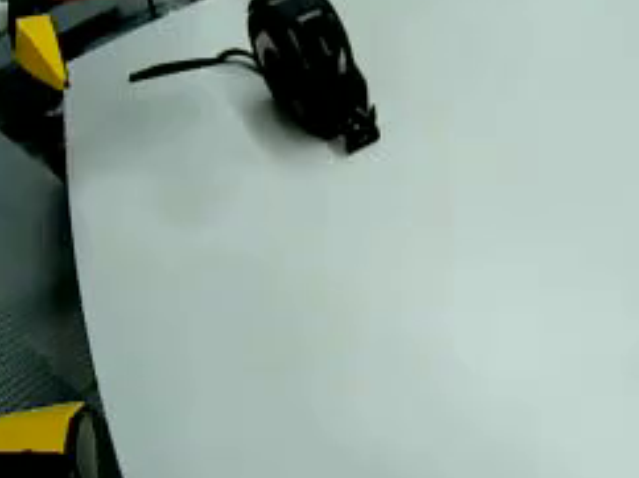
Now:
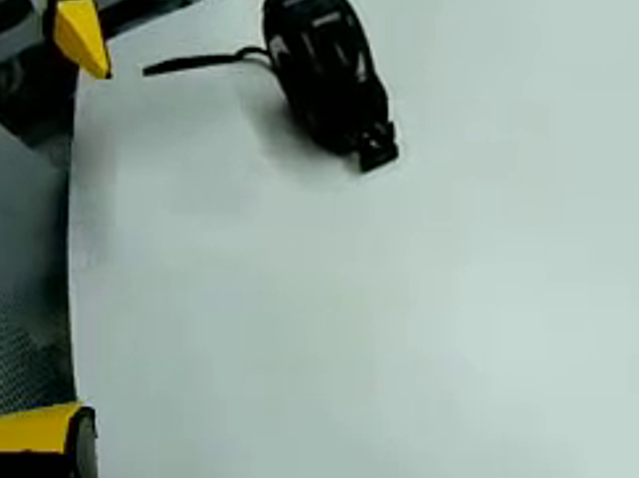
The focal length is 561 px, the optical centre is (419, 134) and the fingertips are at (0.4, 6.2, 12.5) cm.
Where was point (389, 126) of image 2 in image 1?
[370, 110]
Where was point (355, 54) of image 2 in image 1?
[336, 48]
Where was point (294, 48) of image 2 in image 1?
[281, 44]
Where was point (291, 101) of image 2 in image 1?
[276, 96]
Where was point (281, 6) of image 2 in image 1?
[266, 5]
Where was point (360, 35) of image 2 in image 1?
[340, 31]
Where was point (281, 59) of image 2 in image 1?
[266, 56]
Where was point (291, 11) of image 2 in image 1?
[277, 10]
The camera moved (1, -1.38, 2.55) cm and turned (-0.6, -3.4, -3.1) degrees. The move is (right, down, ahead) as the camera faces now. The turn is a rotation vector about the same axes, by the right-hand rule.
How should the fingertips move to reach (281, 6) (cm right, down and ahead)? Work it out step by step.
Same point in image 1: (266, 5)
Lens distortion: small
Without the rotation = (266, 5) rotated by (0.6, 3.4, 3.1) degrees = (308, -6)
Parallax in x = 308 - 281 = 27 px
Pixels from centre = 308 - 419 = -111 px
Depth = (focal length · move right - pixels from centre · move ahead) / parallax = (561 · 1 - (-111) · 2.55) / 27 = (561 - (-283.05)) / 27 = 844.05 / 27 = 31.3 cm
Right of the camera ≈ -8.0 cm
Down from the camera ≈ -7.4 cm
From the fingertips = (right, down, depth) - fingertips = (-8.0, -7.4, 31.3) - (0.4, 6.2, 12.5) = (-8.4, -13.6, 18.8) cm
Would closing now pinch that exact spot? no
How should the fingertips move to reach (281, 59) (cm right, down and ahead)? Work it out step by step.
Same point in image 1: (266, 56)
Lens distortion: small
Without the rotation = (266, 56) rotated by (0.6, 3.4, 3.1) degrees = (306, 44)
Parallax in x = 306 - 281 = 25 px
Pixels from centre = 306 - 419 = -113 px
Depth = (focal length · move right - pixels from centre · move ahead) / parallax = (561 · 1 - (-113) · 2.55) / 25 = (561 - (-288.15)) / 25 = 849.15 / 25 = 34.0 cm
Right of the camera ≈ -8.6 cm
Down from the camera ≈ -4.7 cm
From the fingertips = (right, down, depth) - fingertips = (-8.6, -4.7, 34.0) - (0.4, 6.2, 12.5) = (-9.0, -10.9, 21.5) cm
Would closing now pinch that exact spot? no
